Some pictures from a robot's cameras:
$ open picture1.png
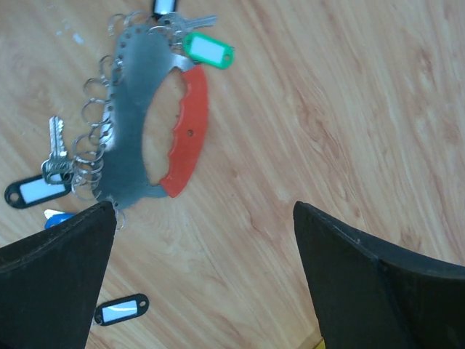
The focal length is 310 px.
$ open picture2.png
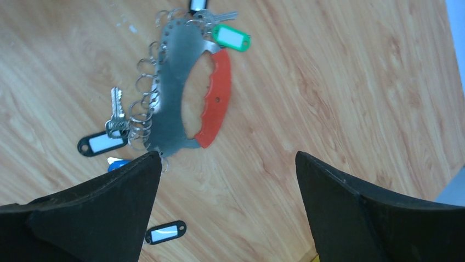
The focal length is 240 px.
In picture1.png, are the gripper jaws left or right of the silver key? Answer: right
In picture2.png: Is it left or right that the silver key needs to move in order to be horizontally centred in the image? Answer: right
